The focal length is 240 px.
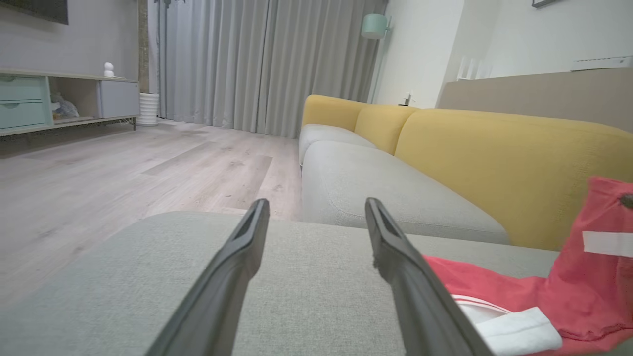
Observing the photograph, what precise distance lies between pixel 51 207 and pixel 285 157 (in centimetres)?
169.1

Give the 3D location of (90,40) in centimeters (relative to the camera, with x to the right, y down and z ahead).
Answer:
(-200.1, -131.8, 201.5)

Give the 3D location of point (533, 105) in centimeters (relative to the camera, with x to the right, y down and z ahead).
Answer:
(96.0, -36.7, 102.2)

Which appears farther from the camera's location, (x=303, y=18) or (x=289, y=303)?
(x=303, y=18)

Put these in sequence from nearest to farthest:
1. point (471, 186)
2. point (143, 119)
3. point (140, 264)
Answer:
point (140, 264), point (471, 186), point (143, 119)

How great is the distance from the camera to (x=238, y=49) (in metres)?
3.189

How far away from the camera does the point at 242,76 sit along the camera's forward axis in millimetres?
3306

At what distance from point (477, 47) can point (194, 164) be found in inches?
86.13

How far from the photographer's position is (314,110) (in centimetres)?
276.4

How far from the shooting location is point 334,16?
125.12 inches

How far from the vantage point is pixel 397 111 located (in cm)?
174.0

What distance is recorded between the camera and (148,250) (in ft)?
1.014

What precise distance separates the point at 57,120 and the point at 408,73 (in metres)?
2.894

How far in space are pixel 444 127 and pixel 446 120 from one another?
4.2 cm

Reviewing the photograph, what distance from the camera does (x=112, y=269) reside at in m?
0.270

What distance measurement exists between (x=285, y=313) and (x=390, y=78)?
3.003 m

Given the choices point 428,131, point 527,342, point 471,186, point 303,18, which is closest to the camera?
point 527,342

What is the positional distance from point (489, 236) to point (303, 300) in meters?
0.635

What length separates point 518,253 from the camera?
457 mm

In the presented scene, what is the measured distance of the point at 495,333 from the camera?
21.8cm

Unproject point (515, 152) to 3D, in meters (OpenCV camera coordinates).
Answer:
(0.640, -0.116, 0.756)

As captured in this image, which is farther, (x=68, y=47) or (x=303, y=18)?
(x=303, y=18)

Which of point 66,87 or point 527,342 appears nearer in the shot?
point 527,342
